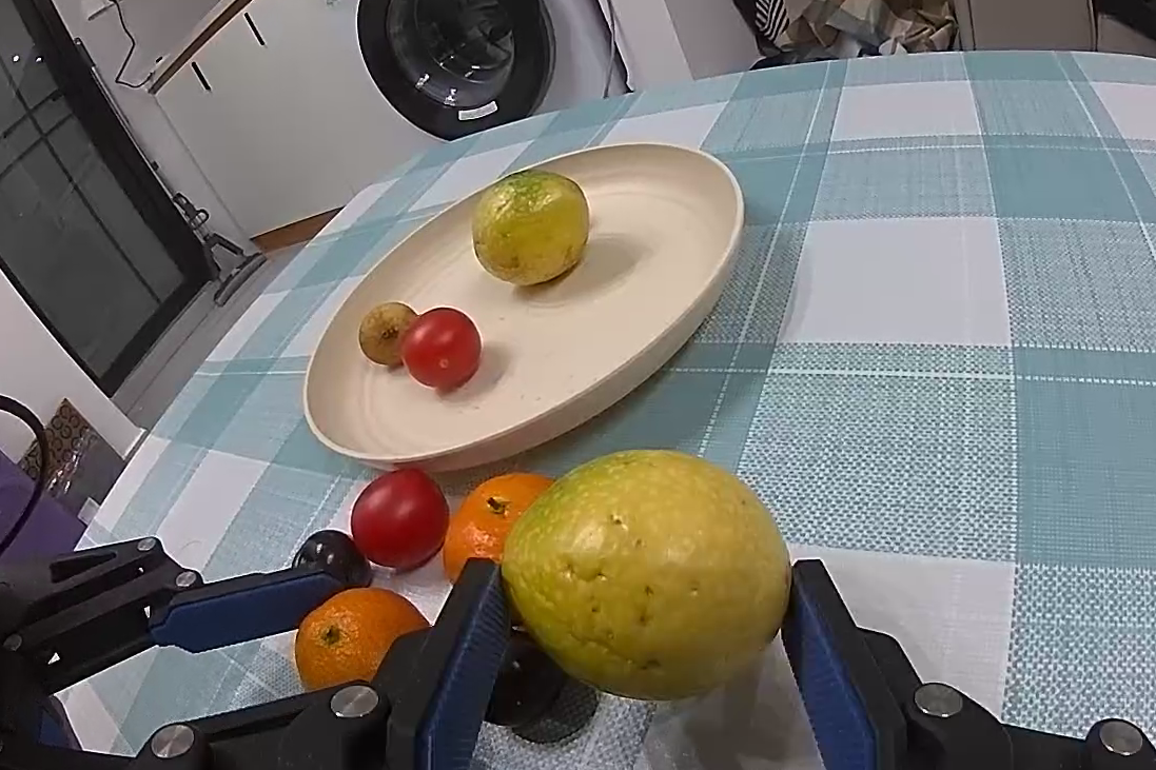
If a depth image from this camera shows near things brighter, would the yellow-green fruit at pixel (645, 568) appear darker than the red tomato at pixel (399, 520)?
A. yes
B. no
B. no
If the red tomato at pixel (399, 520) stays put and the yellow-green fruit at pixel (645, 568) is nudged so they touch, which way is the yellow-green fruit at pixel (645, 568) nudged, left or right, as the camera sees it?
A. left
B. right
A. left
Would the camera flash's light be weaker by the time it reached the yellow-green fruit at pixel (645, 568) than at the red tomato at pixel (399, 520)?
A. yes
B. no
B. no
